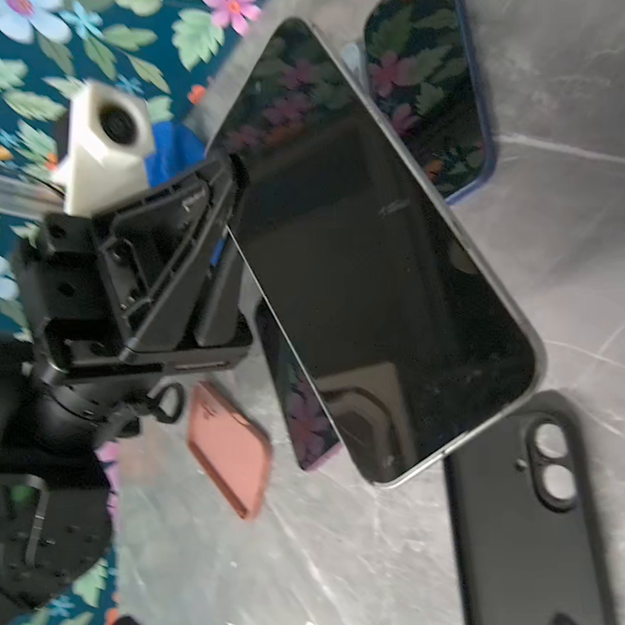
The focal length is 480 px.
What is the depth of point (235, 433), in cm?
46.2
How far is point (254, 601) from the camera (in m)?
0.423
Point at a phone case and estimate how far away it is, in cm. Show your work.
Pixel: (522, 559)
Edge pixels: (460, 594), (609, 574)
Size in pixels = √((609 − 460)² + (594 − 574)²) = 150 px
True size ≈ 7.7 cm
Depth = focal length × true size / size in pixels = 480 × 7.7 / 150 = 24.6 cm
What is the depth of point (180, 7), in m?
0.468
